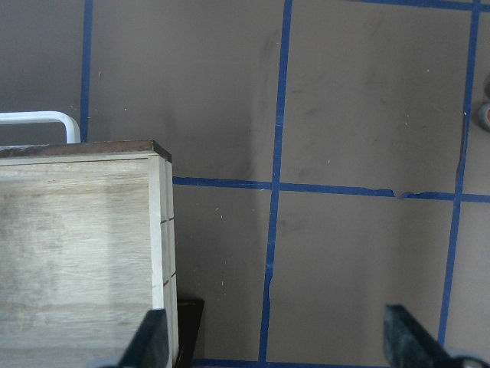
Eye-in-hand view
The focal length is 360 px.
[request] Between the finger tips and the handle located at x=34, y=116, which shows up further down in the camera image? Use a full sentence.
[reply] The finger tips are further down in the camera image.
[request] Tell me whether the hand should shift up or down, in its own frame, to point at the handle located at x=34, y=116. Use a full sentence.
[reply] In the gripper's frame, pointing straight at the handle located at x=34, y=116 requires the gripper to move up.
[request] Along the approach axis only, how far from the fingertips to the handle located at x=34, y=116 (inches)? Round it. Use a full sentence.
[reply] The handle located at x=34, y=116 lies ahead of the gripper tips, along the gripper axis, by 6 in.
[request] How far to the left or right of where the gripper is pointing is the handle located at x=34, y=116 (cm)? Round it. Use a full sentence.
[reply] The left-right offset of the handle located at x=34, y=116 with respect to the end effector is 20 cm left.
